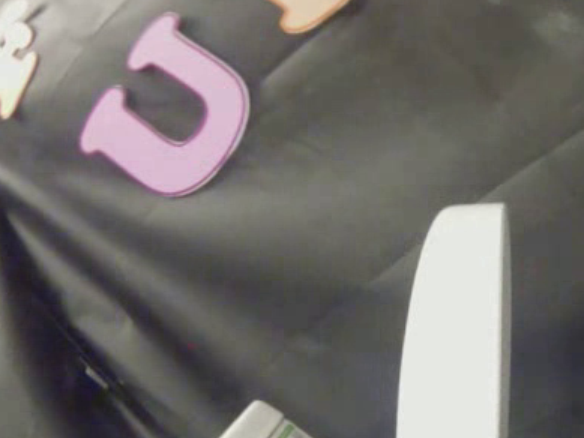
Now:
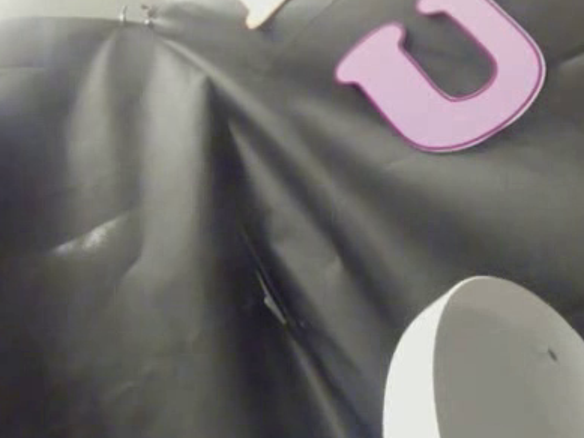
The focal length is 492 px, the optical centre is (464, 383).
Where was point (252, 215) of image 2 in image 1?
[51, 297]
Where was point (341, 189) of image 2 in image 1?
[112, 250]
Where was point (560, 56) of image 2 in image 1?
[259, 75]
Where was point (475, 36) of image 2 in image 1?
[181, 79]
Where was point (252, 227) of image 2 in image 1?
[54, 308]
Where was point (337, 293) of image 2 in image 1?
[136, 348]
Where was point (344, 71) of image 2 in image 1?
[86, 141]
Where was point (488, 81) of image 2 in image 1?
[203, 118]
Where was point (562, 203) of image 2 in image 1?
[293, 212]
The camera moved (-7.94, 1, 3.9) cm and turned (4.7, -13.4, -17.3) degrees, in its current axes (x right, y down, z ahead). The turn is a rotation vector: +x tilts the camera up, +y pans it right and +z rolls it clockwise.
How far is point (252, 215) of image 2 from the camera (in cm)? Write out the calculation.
In image 1: (51, 297)
Lens distortion: too large to triangulate
Depth ~ 41.5 cm
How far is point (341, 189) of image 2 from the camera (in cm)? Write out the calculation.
In image 1: (112, 250)
Lens distortion: too large to triangulate
Depth ~ 41.9 cm
